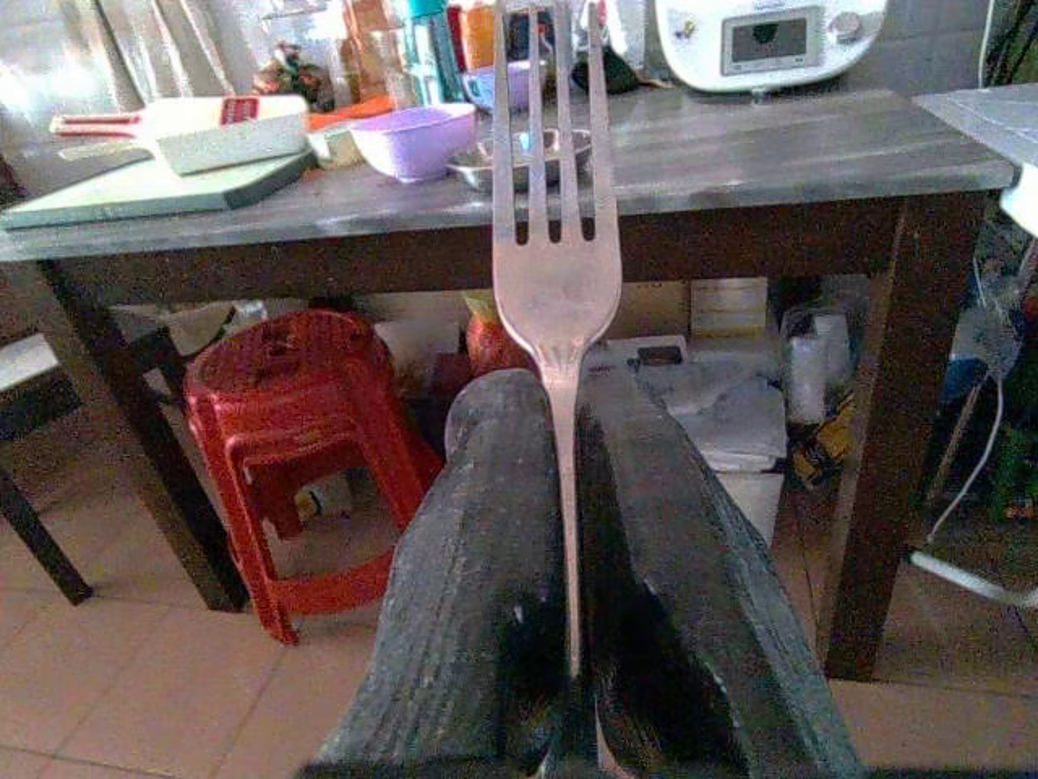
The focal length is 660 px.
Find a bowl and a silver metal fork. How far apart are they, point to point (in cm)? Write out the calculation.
Bowl: at (409, 145), depth ≈ 68.2 cm
Silver metal fork: at (557, 291), depth ≈ 10.8 cm
Difference in the image plane ≈ 25.9 cm
Depth difference = 68.2 - 10.8 = 57.4 cm
Straight-line distance = √(difference in the image plane² + depth difference²) = √(25.9² + 57.4²) = 63.0 cm
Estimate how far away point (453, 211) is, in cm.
61.6
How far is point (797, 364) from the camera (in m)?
1.067
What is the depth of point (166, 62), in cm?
126.7
